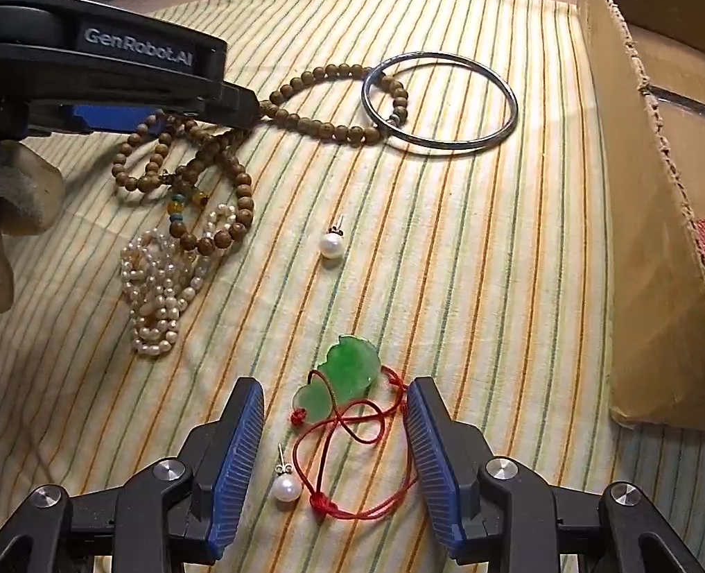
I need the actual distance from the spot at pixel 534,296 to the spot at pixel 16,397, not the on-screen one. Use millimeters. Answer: around 211 millimetres
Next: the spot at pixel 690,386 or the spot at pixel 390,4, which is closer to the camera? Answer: the spot at pixel 690,386
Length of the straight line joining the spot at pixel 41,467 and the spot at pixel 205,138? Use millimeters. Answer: around 161 millimetres
